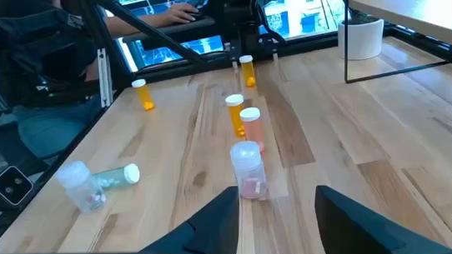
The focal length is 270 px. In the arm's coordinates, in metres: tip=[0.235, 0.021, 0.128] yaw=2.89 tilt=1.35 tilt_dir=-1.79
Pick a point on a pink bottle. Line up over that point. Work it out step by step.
Pink bottle: pixel (249, 115)
Going straight down, the gripper lands: below the image
Offset right in the image: about -0.032 m
Offset up in the image: about 0.232 m
Image right, in the arm's axes = (cos(yaw), sin(yaw)) = (cos(2.89), sin(2.89)) = (-0.969, 0.249)
Image up, in the arm's axes = (-sin(yaw), cos(yaw)) = (-0.249, -0.969)
Move = offset right * image right + offset up * image up = -0.032 * (-0.969, 0.249) + 0.232 * (-0.249, -0.969) = (-0.027, -0.233) m
Goal = tip + move = (0.235, 0.021) + (-0.027, -0.233) = (0.208, -0.212) m
Length of the move = sqrt((-0.027)^2 + (-0.233)^2) = 0.235 m
Already lined up (within 0.02 m)? 0.235 >= 0.02, so no
